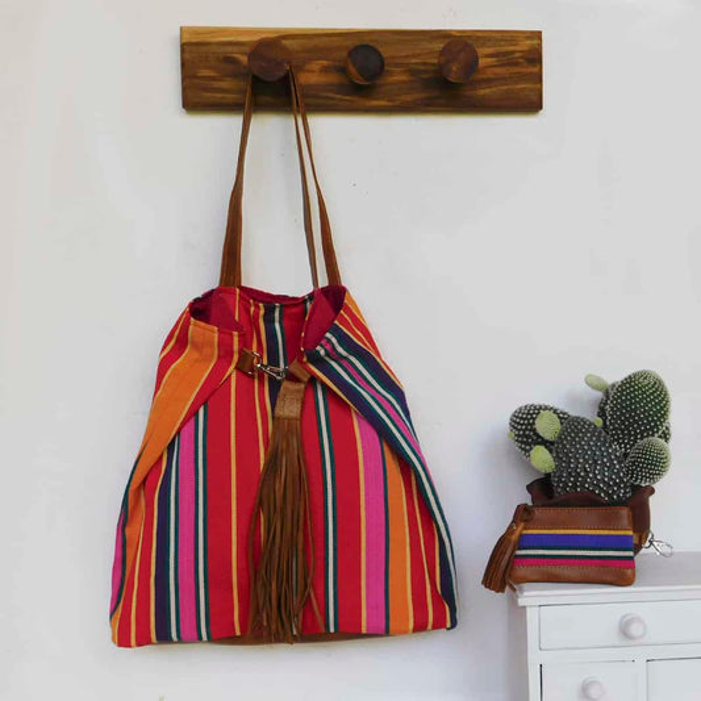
Query: Give your best guess for how wide the wooden peg seen at (458, 61) is.
Result: 0.05 m.
Query: In this image, is the leather fringe tassel seen at (283, 524) narrower than 0.03 m? Write 1 for yes and 0 for no.
Result: 0
Query: I'd like the real length of the leather fringe tassel seen at (283, 524), please.
Result: 0.32 m.
Query: Between the hanging strap loop seen at (307, 208) and the leather zipper pouch, which object is physically bigger?
Result: The hanging strap loop.
Query: To pick up the striped tote bag, how wide is it across?
Result: 0.35 m.
Query: How long would the striped tote bag be if I held it up to a ruler?
Result: 0.68 m.
